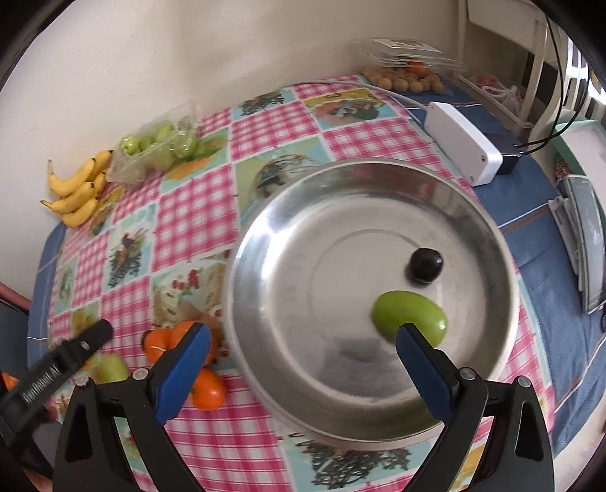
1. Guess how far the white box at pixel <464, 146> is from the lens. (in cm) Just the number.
18.2
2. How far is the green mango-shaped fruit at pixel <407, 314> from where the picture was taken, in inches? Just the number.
5.3
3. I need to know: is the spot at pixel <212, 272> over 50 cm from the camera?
No.
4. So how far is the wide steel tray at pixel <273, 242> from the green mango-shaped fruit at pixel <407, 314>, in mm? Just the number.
123
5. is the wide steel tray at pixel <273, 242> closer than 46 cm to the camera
Yes.
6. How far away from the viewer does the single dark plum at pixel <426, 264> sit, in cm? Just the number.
15.4
